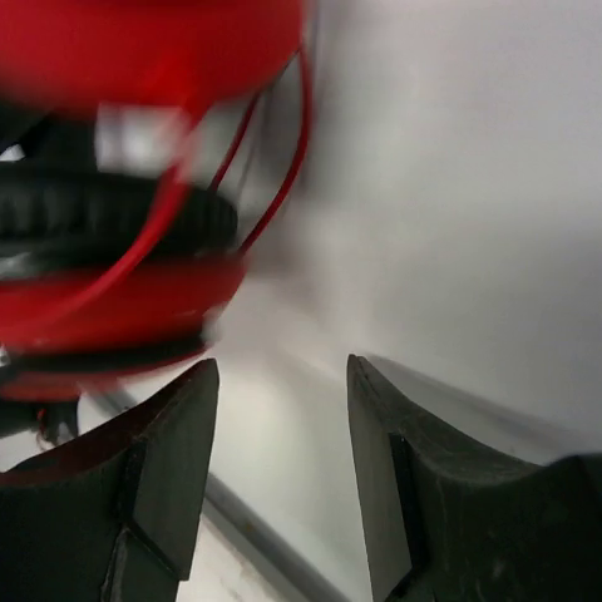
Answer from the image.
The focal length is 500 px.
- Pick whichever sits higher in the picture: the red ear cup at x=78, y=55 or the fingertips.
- The red ear cup at x=78, y=55
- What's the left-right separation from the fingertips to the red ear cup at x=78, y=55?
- Left 33 mm
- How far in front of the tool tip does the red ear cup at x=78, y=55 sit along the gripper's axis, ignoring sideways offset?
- Around 8 mm
